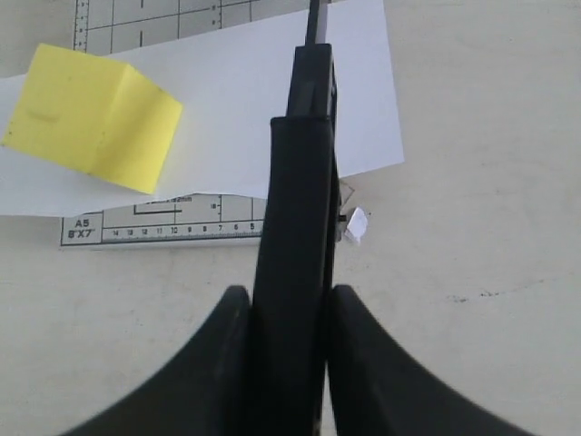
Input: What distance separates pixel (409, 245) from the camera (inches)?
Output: approximately 10.8 inches
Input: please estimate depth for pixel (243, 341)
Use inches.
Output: approximately 4.0 inches
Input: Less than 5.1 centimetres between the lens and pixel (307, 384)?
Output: nope
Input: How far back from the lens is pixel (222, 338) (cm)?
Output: approximately 8.9 centimetres
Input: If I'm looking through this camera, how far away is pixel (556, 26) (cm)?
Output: approximately 27.4 centimetres
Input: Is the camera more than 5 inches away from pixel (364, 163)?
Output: yep
